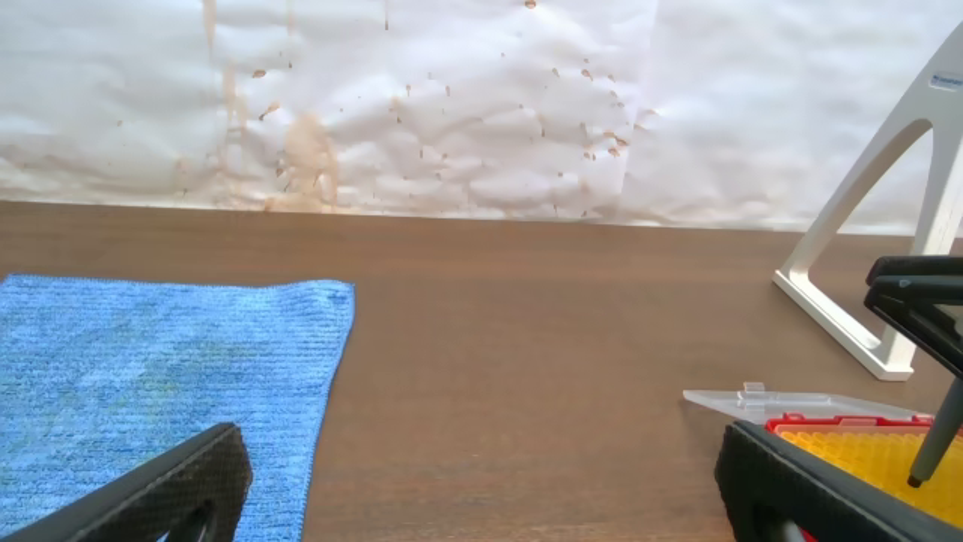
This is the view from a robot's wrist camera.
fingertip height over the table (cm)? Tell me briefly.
The tips are 16.7 centimeters up.
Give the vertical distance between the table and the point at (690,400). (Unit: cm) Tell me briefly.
Its height is 0.0 centimeters.
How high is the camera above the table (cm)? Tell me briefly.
It's 24.6 centimeters up.
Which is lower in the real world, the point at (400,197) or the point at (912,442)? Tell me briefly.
The point at (400,197) is lower.
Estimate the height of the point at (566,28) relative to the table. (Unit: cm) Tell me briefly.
Its height is 21.9 centimeters.
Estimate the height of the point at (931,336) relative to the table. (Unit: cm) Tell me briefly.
It's 14.0 centimeters up.
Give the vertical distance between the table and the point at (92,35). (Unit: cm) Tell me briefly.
Its height is 17.4 centimeters.
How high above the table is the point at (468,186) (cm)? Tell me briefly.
Its height is 3.7 centimeters.
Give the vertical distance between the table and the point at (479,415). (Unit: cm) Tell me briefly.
Its height is 0.0 centimeters.
